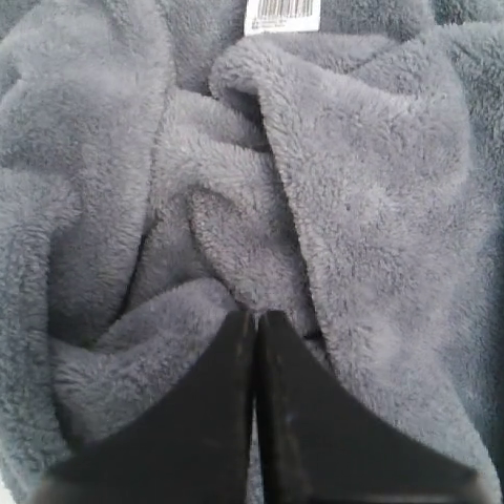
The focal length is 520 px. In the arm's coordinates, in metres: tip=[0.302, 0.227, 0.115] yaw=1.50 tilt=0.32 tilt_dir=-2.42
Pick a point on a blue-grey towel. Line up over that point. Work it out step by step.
Blue-grey towel: pixel (139, 170)
Going straight down, the gripper lands at: (296, 292)
Error right in the image ≈ -0.062 m
Error up in the image ≈ 0.045 m
Image right, in the arm's axes = (cos(yaw), sin(yaw)) = (cos(1.50), sin(1.50)) = (0.071, 0.997)
Image up, in the arm's axes = (-sin(yaw), cos(yaw)) = (-0.997, 0.071)
Move = error right · image right + error up · image up = -0.062 · (0.071, 0.997) + 0.045 · (-0.997, 0.071) = (-0.049, -0.059) m
Goal = tip + move = (0.302, 0.227) + (-0.049, -0.059) = (0.253, 0.168) m
Distance to move = √((-0.049)² + (-0.059)²) = 0.077 m
Lined up to begin with (within 0.02 m)? 0.077 ≥ 0.02, so no
